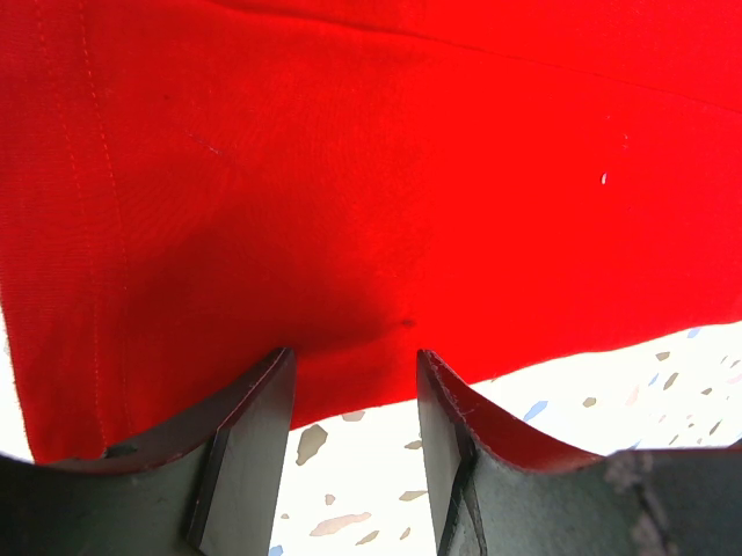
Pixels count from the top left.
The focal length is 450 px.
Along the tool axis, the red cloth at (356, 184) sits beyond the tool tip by 2.8 centimetres.
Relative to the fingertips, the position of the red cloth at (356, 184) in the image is higher.
